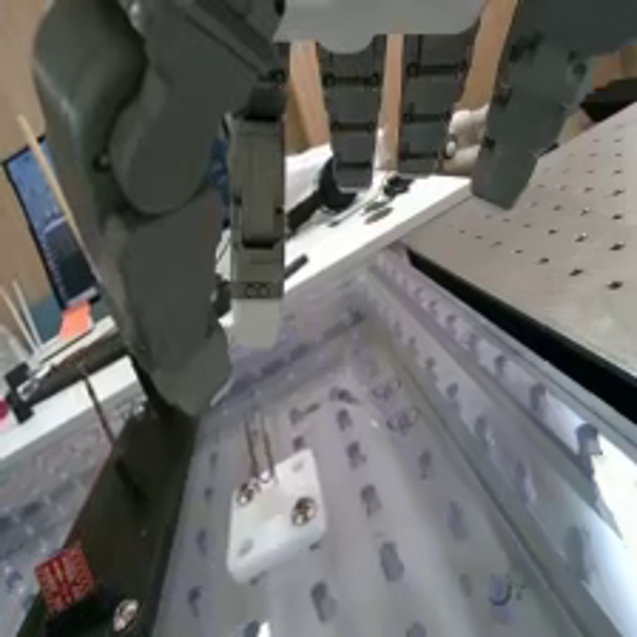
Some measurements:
Measured in 3D, the distance from pixel column 302, row 186 to pixel column 365, row 587 is 94.9 centimeters.
Measured in 3D, the distance from pixel column 234, row 493 to pixel column 263, row 513 is 2.3 centimeters.
Measured in 3D, the distance from pixel column 396, row 291 to pixel column 334, row 405 is 10.2 centimeters.
Depth-wise, pixel column 234, row 493 exceeds pixel column 365, row 587 by 5.1 centimeters.
Measured from the camera, pixel column 263, row 513 is 15.7 centimeters away.
Seen from the camera, pixel column 302, row 186 lies at a depth of 101.4 centimeters.
Pixel column 396, row 291 appears at a camera distance of 28.5 centimeters.
